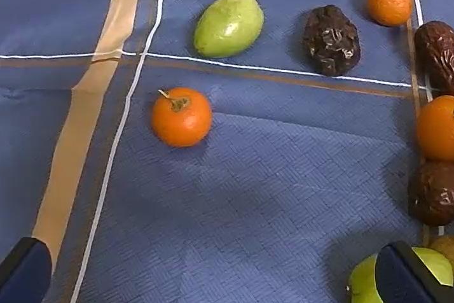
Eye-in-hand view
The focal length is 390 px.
Someone wants to drag the orange at pixel (445, 124) to the green mango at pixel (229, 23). Do they drag it right or left in the picture?
A) right
B) left
=> B
Should the green mango go down or up in the frame in order to reach the orange at pixel (445, 124)?
A) down
B) up
=> A
Please say whether the green mango is too wide for gripper fingers that open to 0.08 m.
A) No
B) Yes
=> A
